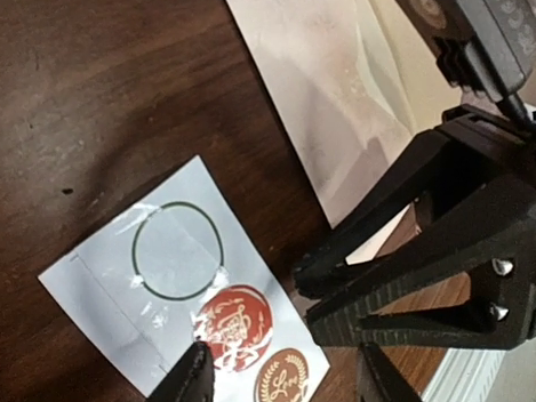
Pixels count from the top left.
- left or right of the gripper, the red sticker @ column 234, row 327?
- Left
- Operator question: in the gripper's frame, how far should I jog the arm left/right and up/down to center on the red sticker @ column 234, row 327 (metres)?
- 0.018 metres to the left / 0.022 metres down
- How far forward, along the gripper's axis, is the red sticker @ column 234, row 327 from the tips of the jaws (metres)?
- 0.031 metres
